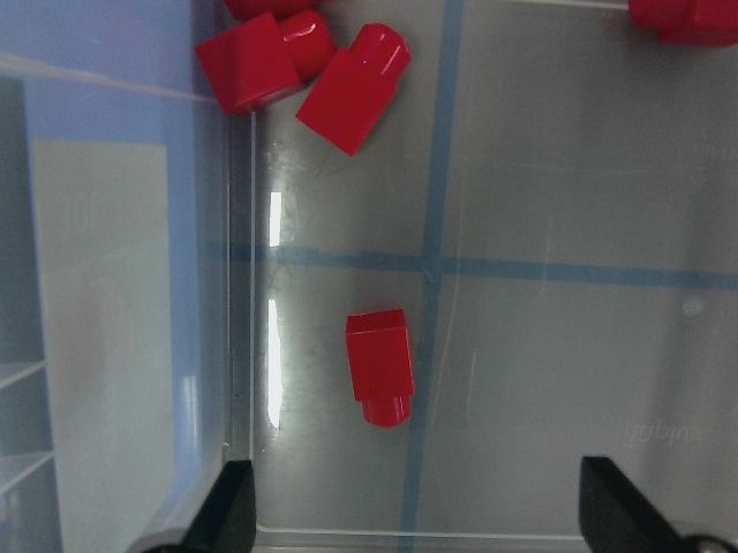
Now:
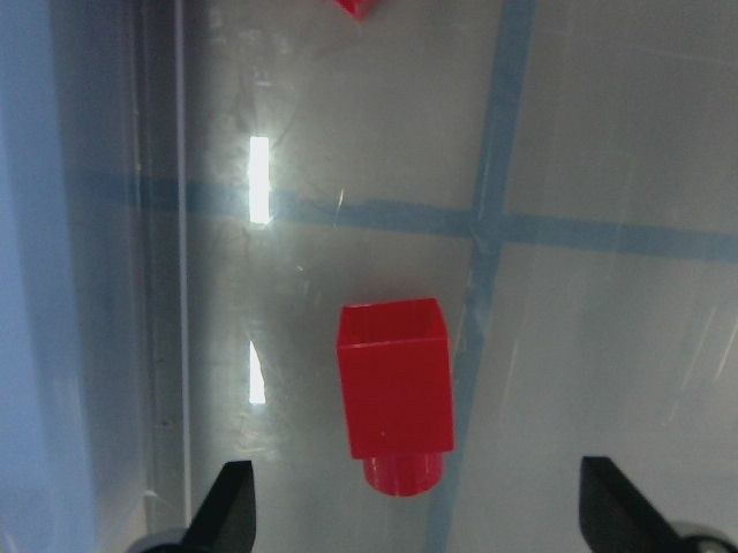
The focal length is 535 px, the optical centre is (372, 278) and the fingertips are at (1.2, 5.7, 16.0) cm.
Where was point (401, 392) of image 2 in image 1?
[382, 359]
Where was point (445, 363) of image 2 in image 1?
[405, 340]
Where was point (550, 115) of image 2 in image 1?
[462, 201]
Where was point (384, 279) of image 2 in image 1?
[372, 298]
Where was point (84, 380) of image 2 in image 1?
[202, 362]
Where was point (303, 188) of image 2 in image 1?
[323, 246]
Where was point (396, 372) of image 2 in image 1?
[378, 348]
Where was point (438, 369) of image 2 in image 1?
[402, 345]
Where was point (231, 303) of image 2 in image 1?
[280, 316]
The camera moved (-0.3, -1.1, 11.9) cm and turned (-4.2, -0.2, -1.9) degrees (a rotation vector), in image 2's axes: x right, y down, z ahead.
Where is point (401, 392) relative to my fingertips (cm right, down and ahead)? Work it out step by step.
In image 1: (382, 359)
Lens distortion: small
With the camera's turn undone = (382, 359) rotated by (4.2, 0.2, 1.9) degrees = (382, 320)
Disparity in y = 320 - 392 = -72 px
Pixels from centre = 320 - 278 = 42 px
Depth = (focal length × move down - pixels from centre × move ahead) / disparity = (535 × (-1.1) - 42 × 11.9) / (-72) = (-588.5 - 499.8) / (-72) = -1088.3 / (-72) = 15.1 cm
Right of the camera = (x - centre x) × depth / focal length = (401 - 372) × 15.1 / 535 = 0.8 cm
Down from the camera = (y - centre y) × depth / focal length = (392 - 278) × 15.1 / 535 = 3.2 cm
Offset = (right, down, depth) - fingertips = (0.8, 3.2, 15.1) - (1.2, 5.7, 16.0) = (-0.4, -2.5, -0.9) cm
Is that point where the fingertips would close? no
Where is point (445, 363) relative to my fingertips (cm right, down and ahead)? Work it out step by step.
In image 1: (405, 340)
Lens distortion: small
With the camera's turn undone = (405, 340) rotated by (4.2, 0.2, 1.9) degrees = (405, 302)
Disparity in y = 302 - 363 = -61 px
Pixels from centre = 302 - 278 = 24 px
Depth = (focal length × move down - pixels from centre × move ahead) / disparity = (535 × (-1.1) - 24 × 11.9) / (-61) = (-588.5 - 285.6) / (-61) = -874.1 / (-61) = 14.3 cm
Right of the camera = (x - centre x) × depth / focal length = (445 - 372) × 14.3 / 535 = 2.0 cm
Down from the camera = (y - centre y) × depth / focal length = (363 - 278) × 14.3 / 535 = 2.3 cm
Offset = (right, down, depth) - fingertips = (2.0, 2.3, 14.3) - (1.2, 5.7, 16.0) = (0.8, -3.4, -1.7) cm
Is that point where the fingertips would close? no
